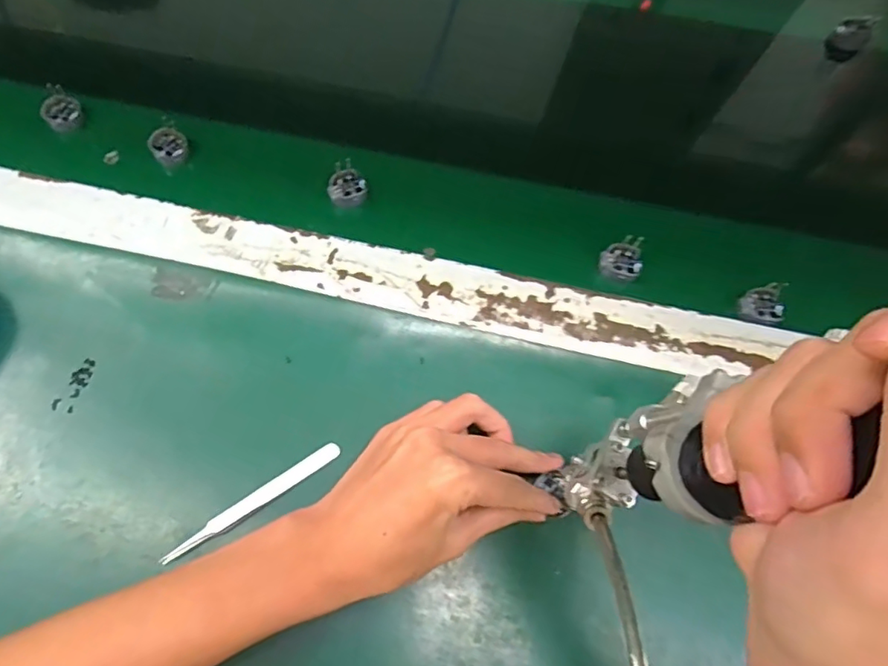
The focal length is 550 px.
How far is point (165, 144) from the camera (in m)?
0.424
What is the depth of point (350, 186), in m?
0.406
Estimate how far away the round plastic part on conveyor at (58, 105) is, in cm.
43.7
